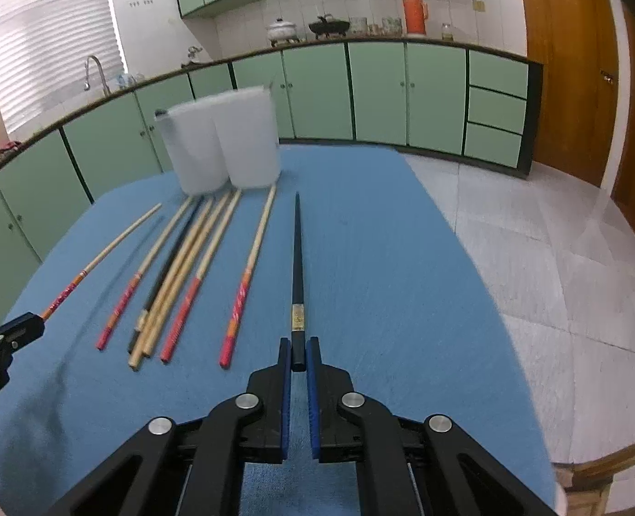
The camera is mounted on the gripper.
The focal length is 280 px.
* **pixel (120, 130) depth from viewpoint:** 115.2 cm
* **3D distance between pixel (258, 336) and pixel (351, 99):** 181.5 cm
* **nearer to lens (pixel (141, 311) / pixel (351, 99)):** pixel (141, 311)
